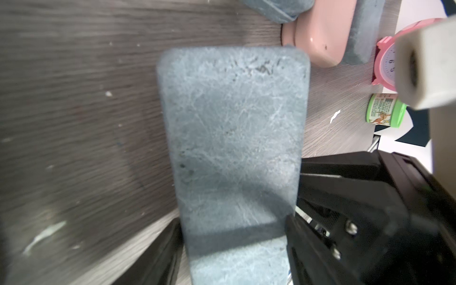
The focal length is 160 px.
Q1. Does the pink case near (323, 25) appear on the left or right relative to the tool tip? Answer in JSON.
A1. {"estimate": "right"}

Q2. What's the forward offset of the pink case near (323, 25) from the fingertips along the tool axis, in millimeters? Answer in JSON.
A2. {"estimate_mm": 77}

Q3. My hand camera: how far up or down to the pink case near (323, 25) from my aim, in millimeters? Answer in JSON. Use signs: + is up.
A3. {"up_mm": 104}

